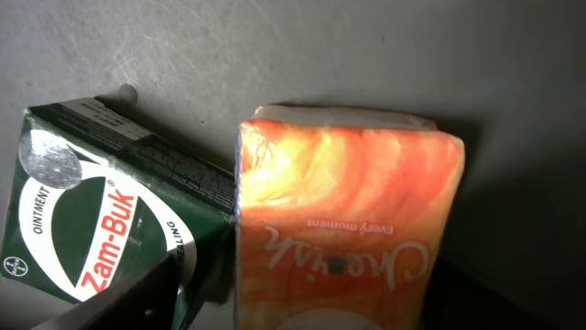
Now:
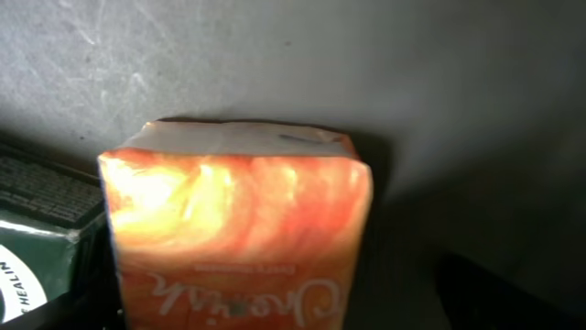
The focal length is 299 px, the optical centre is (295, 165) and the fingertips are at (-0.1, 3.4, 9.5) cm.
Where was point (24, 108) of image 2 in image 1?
[162, 97]
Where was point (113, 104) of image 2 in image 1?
[230, 93]
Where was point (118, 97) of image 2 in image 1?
[236, 87]
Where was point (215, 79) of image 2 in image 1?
[317, 71]
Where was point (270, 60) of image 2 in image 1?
[366, 54]
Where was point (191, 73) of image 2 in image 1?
[297, 66]
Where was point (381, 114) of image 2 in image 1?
[466, 102]
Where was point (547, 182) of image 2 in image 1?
out of view
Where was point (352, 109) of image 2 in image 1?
[438, 98]
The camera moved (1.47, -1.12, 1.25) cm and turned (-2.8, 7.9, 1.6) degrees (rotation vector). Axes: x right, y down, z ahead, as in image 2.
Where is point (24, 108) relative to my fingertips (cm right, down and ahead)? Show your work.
Same point in image 1: (162, 97)
Lens distortion: small
Without the rotation = (162, 97) rotated by (2.8, -7.9, -1.6) degrees = (105, 80)
Disparity in x = 105 - 24 = 81 px
Pixels from centre = 105 - 295 = -190 px
Depth = (focal length * move right - pixels from centre * move ahead) / disparity = (299 * 1.47 - (-190) * 1.25) / 81 = (439.53 - (-237.5)) / 81 = 677.03 / 81 = 8.4 cm
Right of the camera = (x - centre x) * depth / focal length = (24 - 295) * 8.4 / 299 = -7.6 cm
Down from the camera = (y - centre y) * depth / focal length = (108 - 165) * 8.4 / 299 = -1.6 cm
From the fingertips = (right, down, depth) - fingertips = (-7.6, -1.6, 8.4) - (-0.1, 3.4, 9.5) = (-7.5, -5.0, -1.1) cm
Would the fingertips close on that exact spot? no
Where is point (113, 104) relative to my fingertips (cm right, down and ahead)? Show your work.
Same point in image 1: (230, 93)
Lens distortion: small
Without the rotation = (230, 93) rotated by (2.8, -7.9, -1.6) degrees = (182, 77)
Disparity in x = 182 - 113 = 69 px
Pixels from centre = 182 - 295 = -113 px
Depth = (focal length * move right - pixels from centre * move ahead) / disparity = (299 * 1.47 - (-113) * 1.25) / 69 = (439.53 - (-141.25)) / 69 = 580.78 / 69 = 8.4 cm
Right of the camera = (x - centre x) * depth / focal length = (113 - 295) * 8.4 / 299 = -5.1 cm
Down from the camera = (y - centre y) * depth / focal length = (104 - 165) * 8.4 / 299 = -1.7 cm
From the fingertips = (right, down, depth) - fingertips = (-5.1, -1.7, 8.4) - (-0.1, 3.4, 9.5) = (-5.0, -5.1, -1.1) cm
Would the fingertips close on that exact spot? no
